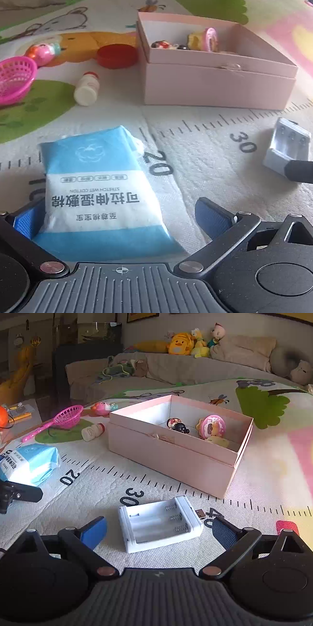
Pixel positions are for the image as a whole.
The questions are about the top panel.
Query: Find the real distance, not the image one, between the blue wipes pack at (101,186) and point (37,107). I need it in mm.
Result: That's roughly 172 millimeters.
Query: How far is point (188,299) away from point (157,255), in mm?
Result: 64 millimeters or so.
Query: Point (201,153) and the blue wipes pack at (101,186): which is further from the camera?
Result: Point (201,153), by depth.
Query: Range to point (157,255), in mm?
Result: Somewhere near 114 millimeters.
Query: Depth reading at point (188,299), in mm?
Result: Roughly 53 millimeters from the viewpoint.
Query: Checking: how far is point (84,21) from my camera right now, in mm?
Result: Maybe 574 millimeters.
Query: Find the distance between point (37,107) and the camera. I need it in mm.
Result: Looks like 241 millimeters.
